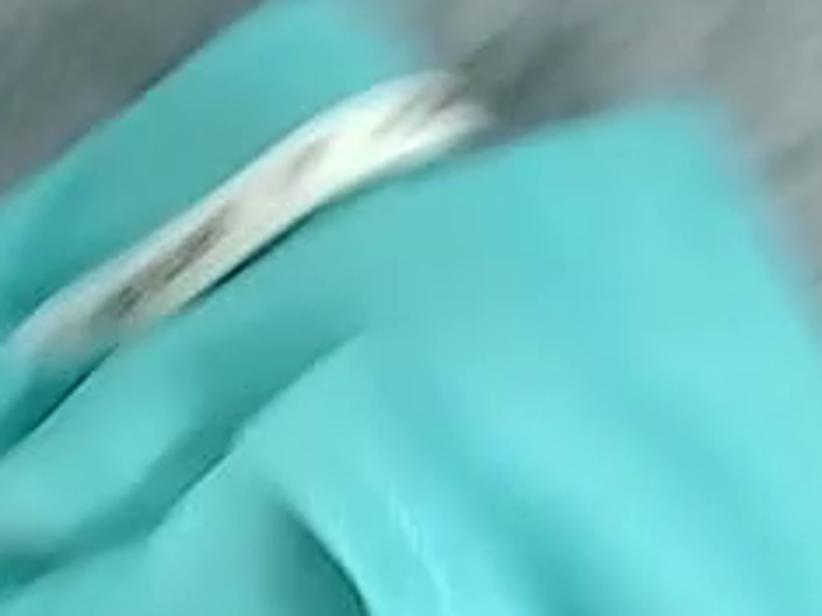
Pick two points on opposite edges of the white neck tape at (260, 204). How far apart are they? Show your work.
Physical size ≈ 7.2 cm
Edge pixels: (11, 356), (459, 90)
Size in pixels = √((459 − 11)² + (356 − 90)²) = 521 px
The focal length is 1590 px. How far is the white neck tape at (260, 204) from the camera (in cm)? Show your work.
Depth = focal length × physical size / size in pixels = 1590 × 7.2 / 521 = 22.0 cm
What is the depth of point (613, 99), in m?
0.21
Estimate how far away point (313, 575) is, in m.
0.22
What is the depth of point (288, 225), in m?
0.22
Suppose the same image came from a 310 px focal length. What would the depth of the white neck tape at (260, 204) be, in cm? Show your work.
Depth = focal length × physical size / size in pixels = 310 × 7.2 / 521 = 4.3 cm
